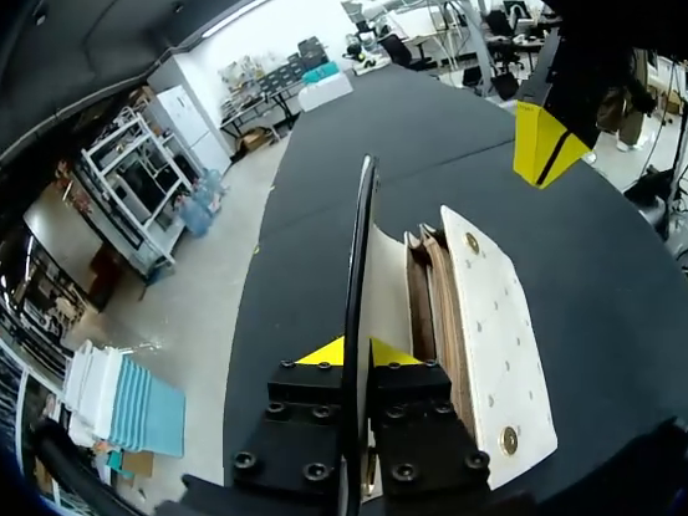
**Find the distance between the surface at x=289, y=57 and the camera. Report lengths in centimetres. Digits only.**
402.0

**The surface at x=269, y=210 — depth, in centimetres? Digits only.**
67.1

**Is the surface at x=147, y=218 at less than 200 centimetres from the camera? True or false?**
False.

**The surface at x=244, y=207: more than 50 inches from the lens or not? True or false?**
True.

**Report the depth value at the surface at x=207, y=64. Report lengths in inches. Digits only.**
152.2

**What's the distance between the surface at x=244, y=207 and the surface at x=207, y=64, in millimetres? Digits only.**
3951

